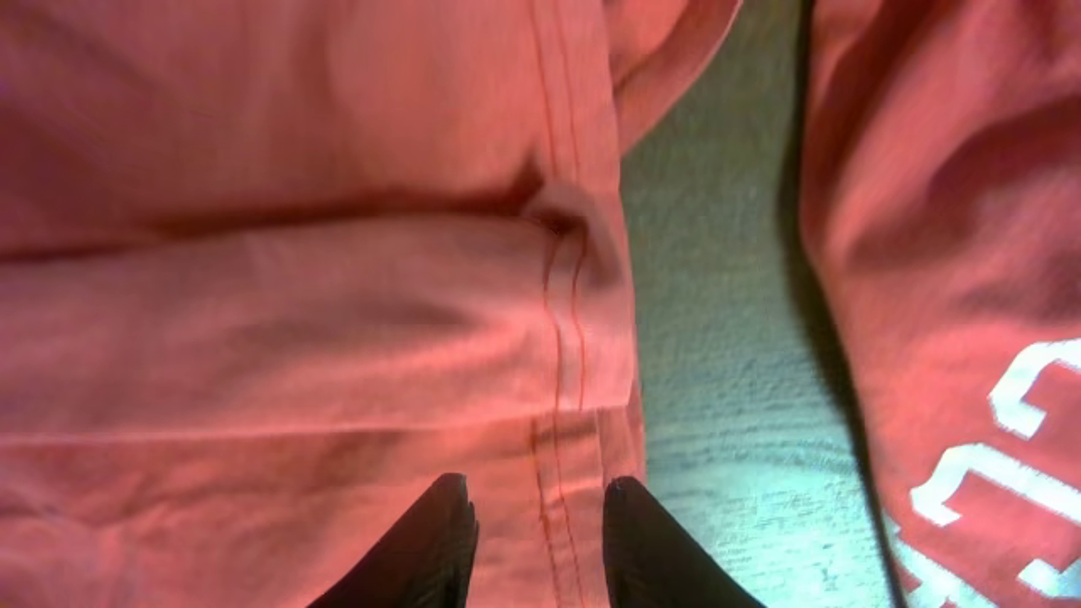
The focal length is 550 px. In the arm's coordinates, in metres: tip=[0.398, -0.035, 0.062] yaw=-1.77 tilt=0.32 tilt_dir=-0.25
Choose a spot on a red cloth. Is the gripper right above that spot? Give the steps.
Red cloth: pixel (943, 144)
Where the gripper would land: (532, 403)
Gap right in the picture: about 0.109 m
Gap up in the picture: about 0.072 m
Picture right, in the arm's axes = (cos(yaw), sin(yaw)) = (cos(-1.77), sin(-1.77)) = (-0.198, -0.980)
Picture up, in the arm's axes = (-sin(yaw), cos(yaw)) = (0.980, -0.198)
Move = gap right * picture right + gap up * picture up = 0.109 * (-0.198, -0.980) + 0.072 * (0.980, -0.198) = (0.049, -0.121) m
Goal = tip + move = (0.398, -0.035) + (0.049, -0.121) = (0.447, -0.156) m
Length of the move = sqrt(0.049^2 + (-0.121)^2) = 0.131 m
Lined up (within 0.02 m)? 0.131 >= 0.02, so no
